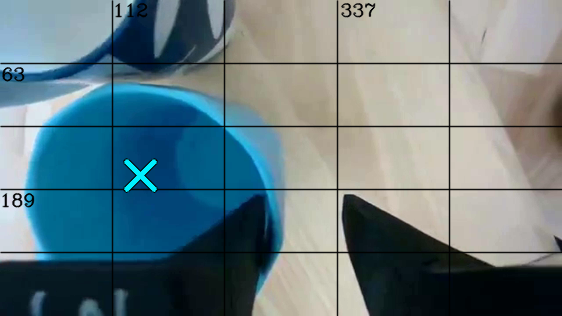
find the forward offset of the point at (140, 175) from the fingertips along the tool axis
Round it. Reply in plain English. I'd say 3 centimeters.
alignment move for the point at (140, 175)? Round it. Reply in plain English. I'd say 8 centimeters left and 0 centimeters up.
